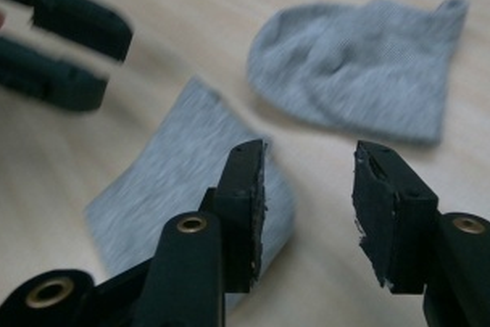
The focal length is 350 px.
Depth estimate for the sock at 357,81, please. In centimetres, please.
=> 16.5
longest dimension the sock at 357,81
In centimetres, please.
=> 9.2
